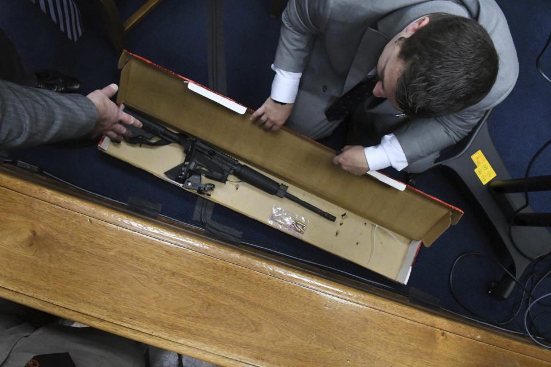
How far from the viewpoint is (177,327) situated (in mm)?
631

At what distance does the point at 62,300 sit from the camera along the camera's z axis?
61cm

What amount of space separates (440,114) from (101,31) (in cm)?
134

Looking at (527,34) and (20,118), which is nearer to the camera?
(20,118)

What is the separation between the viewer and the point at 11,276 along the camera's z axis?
0.60m

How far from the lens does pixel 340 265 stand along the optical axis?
1437 mm

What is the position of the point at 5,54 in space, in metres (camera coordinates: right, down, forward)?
(-0.76, -0.36, 0.98)

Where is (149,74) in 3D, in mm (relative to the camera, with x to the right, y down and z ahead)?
(-402, -349, 1112)

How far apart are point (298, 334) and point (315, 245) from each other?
0.60 m

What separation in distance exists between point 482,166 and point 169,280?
131 centimetres

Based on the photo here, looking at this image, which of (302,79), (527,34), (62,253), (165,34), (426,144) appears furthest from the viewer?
(527,34)

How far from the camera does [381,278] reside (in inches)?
56.6

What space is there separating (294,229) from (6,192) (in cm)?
86

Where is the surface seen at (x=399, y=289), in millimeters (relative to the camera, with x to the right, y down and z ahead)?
(520, 446, 1461)

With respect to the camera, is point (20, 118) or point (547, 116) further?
point (547, 116)

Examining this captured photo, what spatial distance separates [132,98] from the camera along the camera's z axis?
46.6 inches

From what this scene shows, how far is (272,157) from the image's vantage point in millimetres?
1229

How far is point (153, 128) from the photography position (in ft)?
3.82

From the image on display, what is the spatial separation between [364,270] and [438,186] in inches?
20.0

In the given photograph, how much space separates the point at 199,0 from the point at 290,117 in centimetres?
69

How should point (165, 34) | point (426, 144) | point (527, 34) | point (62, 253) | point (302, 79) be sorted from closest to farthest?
point (62, 253), point (426, 144), point (302, 79), point (165, 34), point (527, 34)

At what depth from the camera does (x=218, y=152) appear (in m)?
1.20

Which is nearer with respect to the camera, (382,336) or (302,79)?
(382,336)
